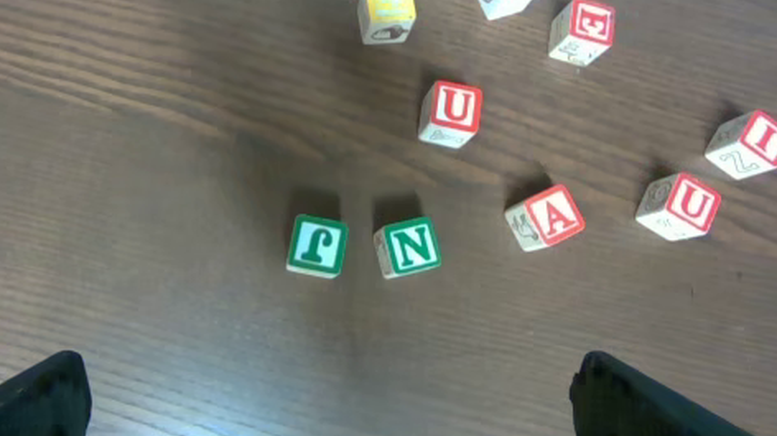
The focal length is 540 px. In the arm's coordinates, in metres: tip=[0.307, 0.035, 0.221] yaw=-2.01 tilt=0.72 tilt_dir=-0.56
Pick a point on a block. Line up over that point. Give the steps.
Block: at (748, 147)
Going straight down, the gripper lands at: (279, 349)
Offset right in the image ≈ 0.298 m
Offset up in the image ≈ 0.129 m
Image right, in the arm's axes = (cos(yaw), sin(yaw)) = (cos(-2.01), sin(-2.01)) = (-0.425, -0.905)
Image up, in the arm's axes = (-sin(yaw), cos(yaw)) = (0.905, -0.425)
Move = offset right * image right + offset up * image up = 0.298 * (-0.425, -0.905) + 0.129 * (0.905, -0.425) = (-0.010, -0.325) m
Goal = tip + move = (0.307, 0.035) + (-0.010, -0.325) = (0.297, -0.290) m
Distance to move = sqrt((-0.010)^2 + (-0.325)^2) = 0.325 m
Lined up already (within 0.02 m)? 0.325 >= 0.02, so no
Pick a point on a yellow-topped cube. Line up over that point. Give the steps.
Yellow-topped cube: at (386, 10)
Going straight down, the gripper lands at: (279, 349)
Offset right in the image ≈ 0.059 m
Offset up in the image ≈ 0.210 m
Image right, in the arm's axes = (cos(yaw), sin(yaw)) = (cos(-2.01), sin(-2.01)) = (-0.425, -0.905)
Image up, in the arm's axes = (-sin(yaw), cos(yaw)) = (0.905, -0.425)
Move = offset right * image right + offset up * image up = 0.059 * (-0.425, -0.905) + 0.210 * (0.905, -0.425) = (0.165, -0.143) m
Goal = tip + move = (0.307, 0.035) + (0.165, -0.143) = (0.472, -0.108) m
Distance to move = sqrt(0.165^2 + (-0.143)^2) = 0.218 m
Lined up already (within 0.02 m)? 0.218 >= 0.02, so no
